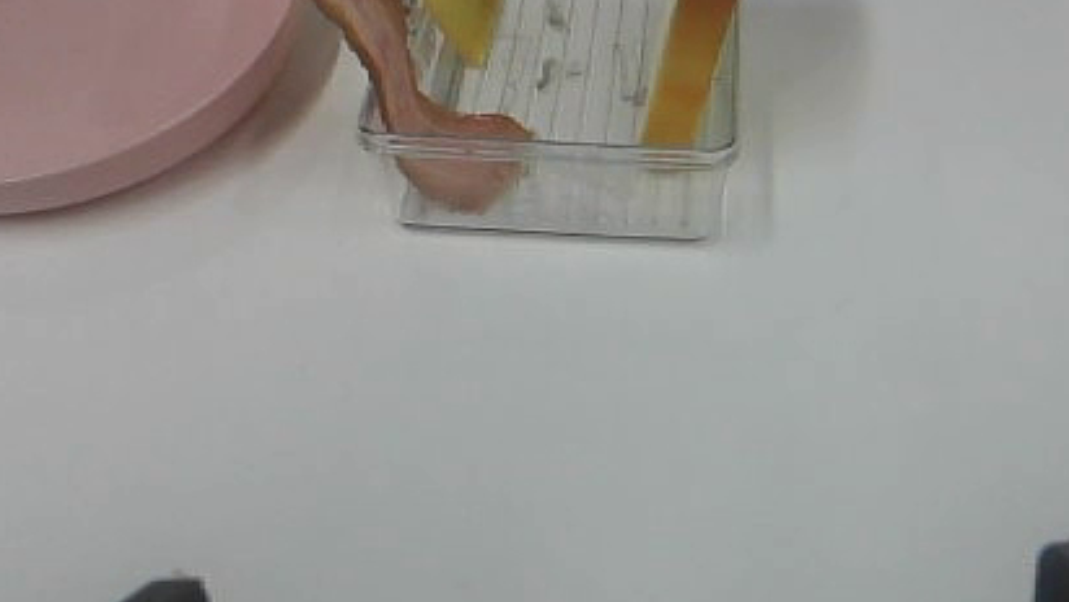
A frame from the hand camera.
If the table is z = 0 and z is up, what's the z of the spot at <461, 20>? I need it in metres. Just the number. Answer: 0.018
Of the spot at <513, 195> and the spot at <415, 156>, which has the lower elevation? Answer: spot at <513, 195>
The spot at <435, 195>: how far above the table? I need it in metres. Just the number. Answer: 0.018
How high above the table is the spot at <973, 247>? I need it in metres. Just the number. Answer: 0.000
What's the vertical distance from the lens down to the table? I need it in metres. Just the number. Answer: 0.350
